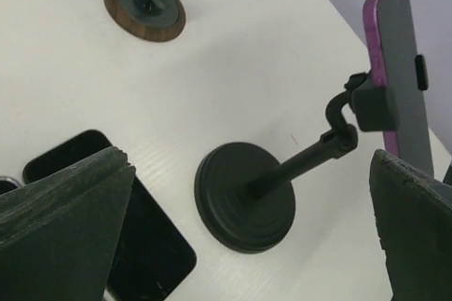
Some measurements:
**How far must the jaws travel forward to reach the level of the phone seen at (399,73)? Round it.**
3 in.

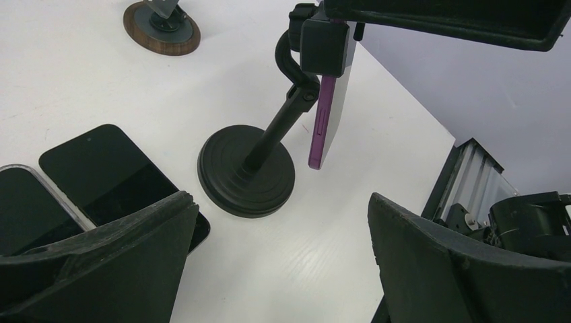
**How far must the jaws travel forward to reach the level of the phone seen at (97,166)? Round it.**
3 in.

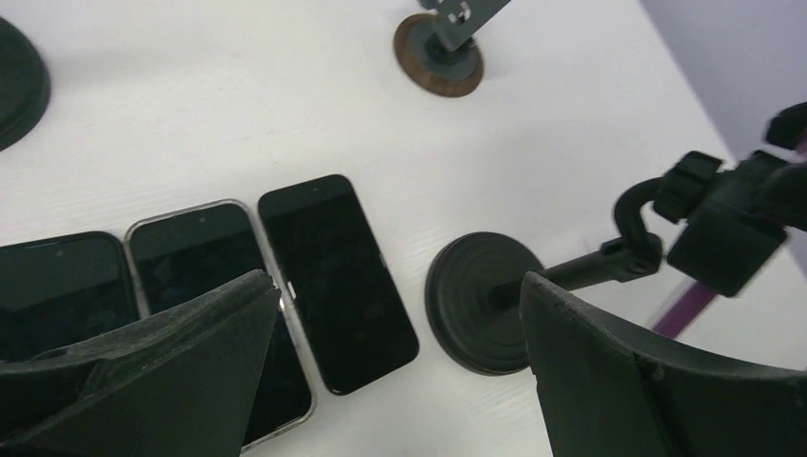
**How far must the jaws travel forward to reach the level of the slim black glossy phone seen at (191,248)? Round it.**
3 in.

